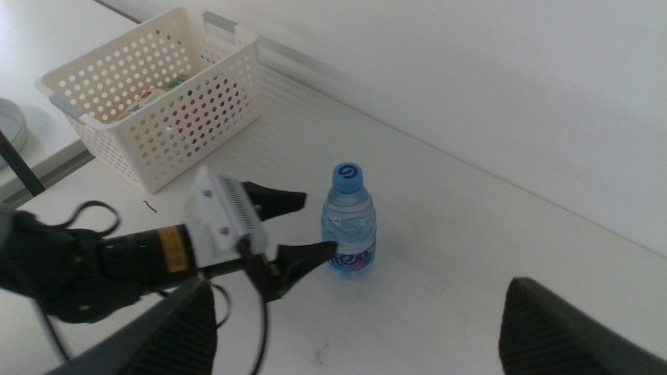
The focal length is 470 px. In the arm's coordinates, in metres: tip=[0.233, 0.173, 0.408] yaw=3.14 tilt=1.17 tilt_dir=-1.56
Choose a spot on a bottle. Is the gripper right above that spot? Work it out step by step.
Bottle: at (348, 211)
Going straight down, the gripper lands: below the image
Gap right in the image ≈ 0.004 m
Gap up in the image ≈ 0.286 m
Image right, in the arm's axes = (cos(yaw), sin(yaw)) = (cos(3.14), sin(3.14)) = (-1.000, 0.002)
Image up, in the arm's axes = (-sin(yaw), cos(yaw)) = (-0.002, -1.000)
Move = gap right × image right + gap up × image up = 0.004 × (-1.000, 0.002) + 0.286 × (-0.002, -1.000) = (-0.005, -0.286) m
New position = tip + move = (0.233, 0.173) + (-0.005, -0.286) = (0.228, -0.113) m
Distance to move = √((-0.005)² + (-0.286)²) = 0.286 m
Lined up (within 0.02 m)? 0.286 ≥ 0.02, so no
